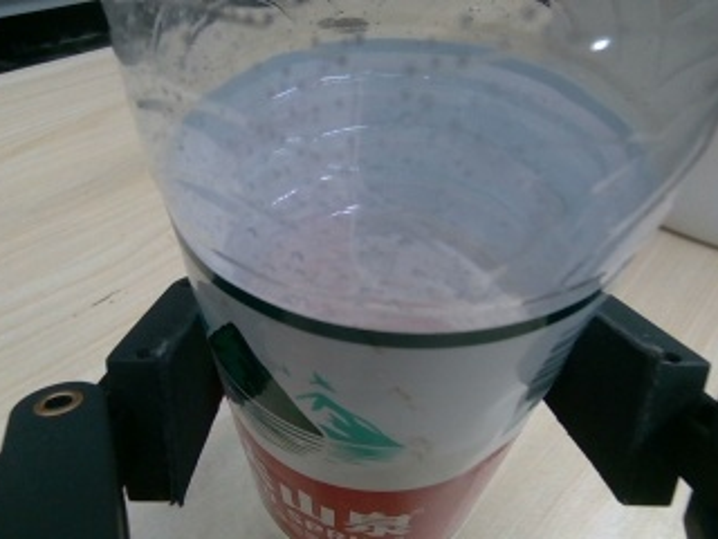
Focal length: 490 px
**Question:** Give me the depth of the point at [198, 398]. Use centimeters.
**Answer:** About 7.9 cm

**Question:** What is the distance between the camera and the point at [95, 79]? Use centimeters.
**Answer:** About 35.1 cm

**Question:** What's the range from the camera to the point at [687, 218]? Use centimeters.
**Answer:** About 26.4 cm

